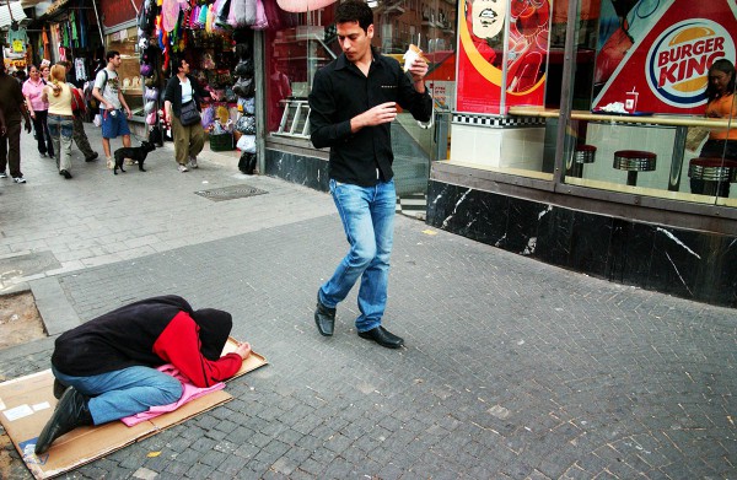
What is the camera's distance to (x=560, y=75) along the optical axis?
5.78m

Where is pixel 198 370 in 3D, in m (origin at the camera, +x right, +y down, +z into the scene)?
(-0.97, 0.74, 3.36)

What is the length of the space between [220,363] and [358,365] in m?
0.85

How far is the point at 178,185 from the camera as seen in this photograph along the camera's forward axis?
31.2 ft

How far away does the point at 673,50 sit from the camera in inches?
266

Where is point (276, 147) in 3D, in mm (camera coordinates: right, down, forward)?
(-1503, -1513, 9688)

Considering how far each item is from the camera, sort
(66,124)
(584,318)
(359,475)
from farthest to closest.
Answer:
(66,124) > (584,318) > (359,475)

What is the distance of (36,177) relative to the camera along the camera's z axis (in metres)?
10.5

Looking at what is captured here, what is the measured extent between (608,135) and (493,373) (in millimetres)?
3051

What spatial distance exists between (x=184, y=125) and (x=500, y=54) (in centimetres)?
629

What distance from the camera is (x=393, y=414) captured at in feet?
10.6

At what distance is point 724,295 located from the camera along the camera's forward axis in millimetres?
4543

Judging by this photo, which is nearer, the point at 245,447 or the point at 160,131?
the point at 245,447

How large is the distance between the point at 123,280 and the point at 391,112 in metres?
3.19

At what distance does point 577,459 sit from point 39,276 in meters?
4.90

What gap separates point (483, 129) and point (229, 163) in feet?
19.7

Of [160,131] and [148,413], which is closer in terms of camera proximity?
[148,413]

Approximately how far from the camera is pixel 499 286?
16.6 ft

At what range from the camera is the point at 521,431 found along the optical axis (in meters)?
3.06

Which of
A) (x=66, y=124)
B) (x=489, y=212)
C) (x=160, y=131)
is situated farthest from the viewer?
(x=160, y=131)

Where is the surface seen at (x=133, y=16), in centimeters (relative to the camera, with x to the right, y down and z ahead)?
(-589, -559, 1476)

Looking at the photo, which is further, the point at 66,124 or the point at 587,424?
the point at 66,124

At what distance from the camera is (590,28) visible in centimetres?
604
